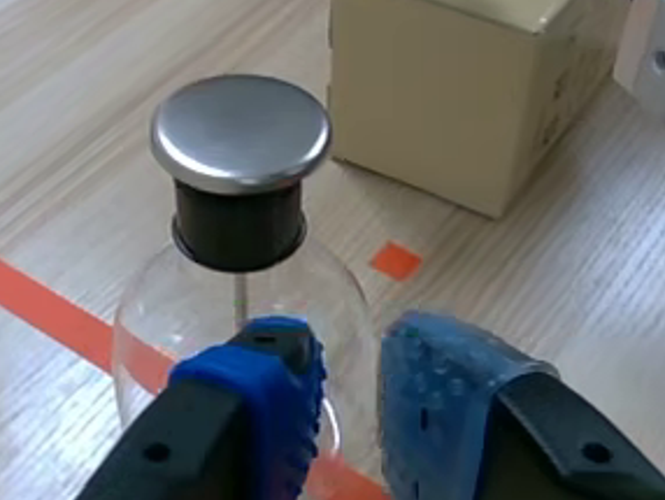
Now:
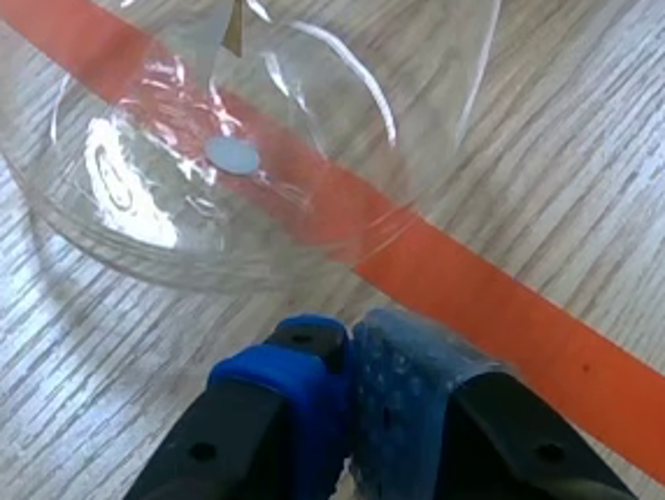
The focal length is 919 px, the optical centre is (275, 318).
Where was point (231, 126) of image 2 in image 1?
hidden
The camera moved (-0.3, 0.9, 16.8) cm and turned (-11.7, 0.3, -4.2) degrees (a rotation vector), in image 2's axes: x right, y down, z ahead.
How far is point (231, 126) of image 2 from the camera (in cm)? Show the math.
Match in image 1: hidden, so can't triangulate
Depth ≈ 20.1 cm
